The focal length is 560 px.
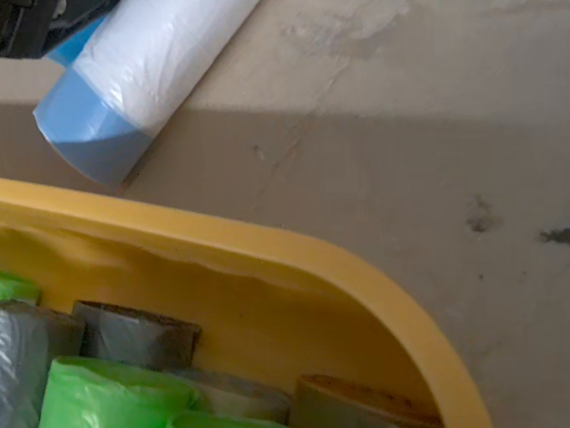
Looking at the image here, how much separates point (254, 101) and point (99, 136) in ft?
0.216

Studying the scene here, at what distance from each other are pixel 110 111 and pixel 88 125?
0.011 metres

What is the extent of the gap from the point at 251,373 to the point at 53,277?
0.105 m

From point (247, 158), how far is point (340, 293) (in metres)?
0.103

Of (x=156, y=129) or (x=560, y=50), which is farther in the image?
(x=156, y=129)

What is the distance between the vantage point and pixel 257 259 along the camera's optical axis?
0.492ft

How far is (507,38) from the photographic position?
0.216 metres

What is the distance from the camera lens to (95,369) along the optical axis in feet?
0.492

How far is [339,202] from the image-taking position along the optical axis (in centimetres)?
22.3

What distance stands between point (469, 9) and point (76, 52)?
149mm

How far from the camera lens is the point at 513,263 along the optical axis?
0.666 feet

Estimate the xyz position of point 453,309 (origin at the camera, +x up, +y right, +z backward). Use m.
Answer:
(-0.028, 0.049, -0.205)

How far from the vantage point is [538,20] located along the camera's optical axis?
215 millimetres

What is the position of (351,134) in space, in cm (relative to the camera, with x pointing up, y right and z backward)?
(2.7, 2.1, -22.6)

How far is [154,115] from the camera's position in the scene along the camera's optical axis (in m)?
0.227

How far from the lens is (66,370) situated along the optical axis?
0.150 meters

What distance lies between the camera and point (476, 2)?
0.727ft

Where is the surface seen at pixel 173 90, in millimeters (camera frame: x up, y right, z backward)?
(47, -46, -229)

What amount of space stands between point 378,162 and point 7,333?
14.0 centimetres
